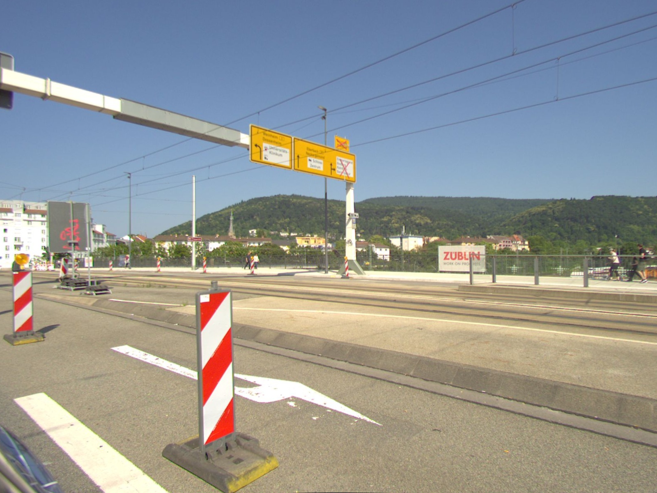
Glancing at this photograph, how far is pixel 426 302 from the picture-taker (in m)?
10.1

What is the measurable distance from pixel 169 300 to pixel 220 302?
155cm

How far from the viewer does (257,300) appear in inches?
443

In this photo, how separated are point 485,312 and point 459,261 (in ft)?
68.0

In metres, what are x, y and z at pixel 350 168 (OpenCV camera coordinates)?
(1.61, -5.36, 28.86)

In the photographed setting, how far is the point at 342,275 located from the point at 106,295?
58.8 feet

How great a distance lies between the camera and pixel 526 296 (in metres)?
11.7

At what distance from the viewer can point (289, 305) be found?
32.8 ft

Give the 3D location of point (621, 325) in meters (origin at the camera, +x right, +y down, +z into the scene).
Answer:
(4.93, 1.29, 6.74)

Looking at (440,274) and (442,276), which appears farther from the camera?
(440,274)

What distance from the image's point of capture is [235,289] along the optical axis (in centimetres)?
1515

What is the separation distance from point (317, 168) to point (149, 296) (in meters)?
16.0

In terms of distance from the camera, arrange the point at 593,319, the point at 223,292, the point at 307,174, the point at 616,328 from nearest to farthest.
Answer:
the point at 616,328 → the point at 593,319 → the point at 223,292 → the point at 307,174

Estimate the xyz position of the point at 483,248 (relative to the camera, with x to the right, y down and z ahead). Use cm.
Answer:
(1029, 11, 2696)

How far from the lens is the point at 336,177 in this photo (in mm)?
27729

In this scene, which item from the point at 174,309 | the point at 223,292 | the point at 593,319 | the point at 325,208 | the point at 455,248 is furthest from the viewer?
the point at 325,208

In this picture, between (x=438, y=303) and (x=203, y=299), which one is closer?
(x=438, y=303)

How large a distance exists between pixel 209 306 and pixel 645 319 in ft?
29.9

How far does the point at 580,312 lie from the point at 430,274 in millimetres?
21735

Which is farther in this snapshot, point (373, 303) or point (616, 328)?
point (373, 303)

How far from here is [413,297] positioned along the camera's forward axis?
1150 centimetres

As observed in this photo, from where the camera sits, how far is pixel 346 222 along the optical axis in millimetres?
29220

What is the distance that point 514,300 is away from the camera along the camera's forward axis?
1063cm
